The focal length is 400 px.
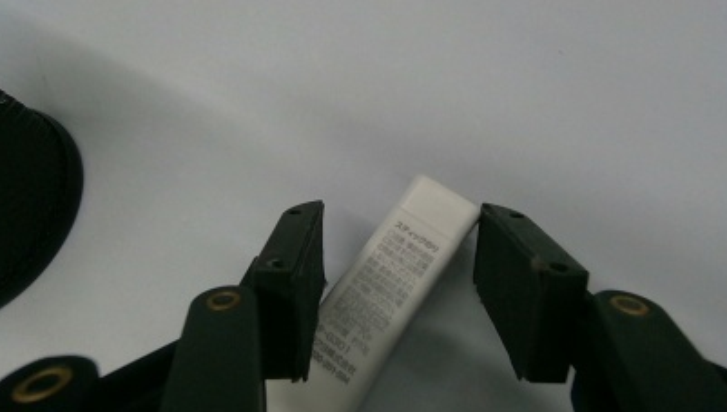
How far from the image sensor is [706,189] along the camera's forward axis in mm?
115

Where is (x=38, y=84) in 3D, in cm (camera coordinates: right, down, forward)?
(-12.8, -4.8, 15.3)

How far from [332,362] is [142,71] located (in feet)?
0.436

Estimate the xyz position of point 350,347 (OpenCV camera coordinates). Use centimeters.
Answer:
(-0.3, 3.2, 8.9)

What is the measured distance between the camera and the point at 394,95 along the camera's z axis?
0.136 metres

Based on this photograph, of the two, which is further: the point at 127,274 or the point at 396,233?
the point at 127,274

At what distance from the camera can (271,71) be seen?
14.5cm

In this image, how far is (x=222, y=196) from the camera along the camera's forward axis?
5.12 inches

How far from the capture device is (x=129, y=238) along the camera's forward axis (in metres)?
0.128

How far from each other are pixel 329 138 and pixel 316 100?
0.053 ft

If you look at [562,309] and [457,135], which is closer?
[562,309]

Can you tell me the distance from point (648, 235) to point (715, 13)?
0.086 meters

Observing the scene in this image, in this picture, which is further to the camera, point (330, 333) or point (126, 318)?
point (126, 318)

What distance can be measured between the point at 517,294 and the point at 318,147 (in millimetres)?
83

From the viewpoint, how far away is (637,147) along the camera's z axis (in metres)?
0.122

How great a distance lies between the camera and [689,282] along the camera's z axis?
0.108 metres

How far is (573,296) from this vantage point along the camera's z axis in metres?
0.062

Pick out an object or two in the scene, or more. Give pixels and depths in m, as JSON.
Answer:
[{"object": "table", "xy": [521, 86], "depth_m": 0.133}]
